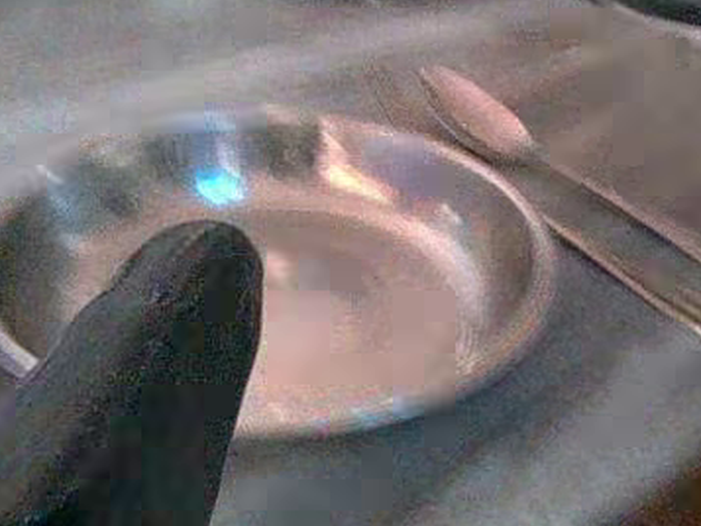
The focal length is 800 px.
Which object has the greater depth, the surface at [350, 285] or the surface at [381, 391]?
Answer:
The surface at [350, 285]
Which is closer to the camera if you compare the surface at [156, 189] and the surface at [458, 499]?
Answer:
The surface at [458, 499]
Find the distance between the surface at [20, 191] and the camera. Measure in inches. Round it.
Answer:
9 inches
